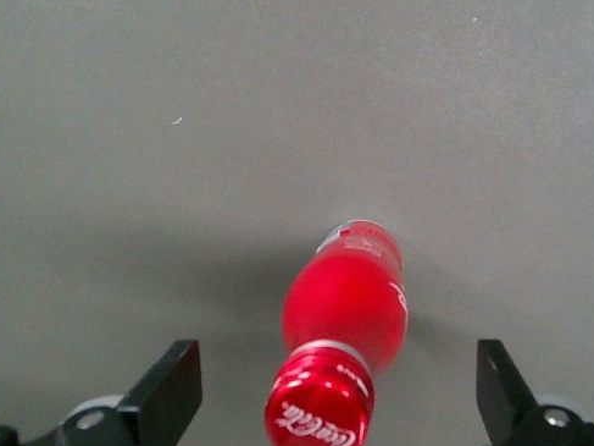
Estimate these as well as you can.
The bottle at x=343, y=308, left or right of the fingertips, and how much? Use centimetres. 0.4 to the right
Report the bottle at x=343, y=308's offset above or below the gripper's aim line in the tool frame. Use centimetres. 1.6 up
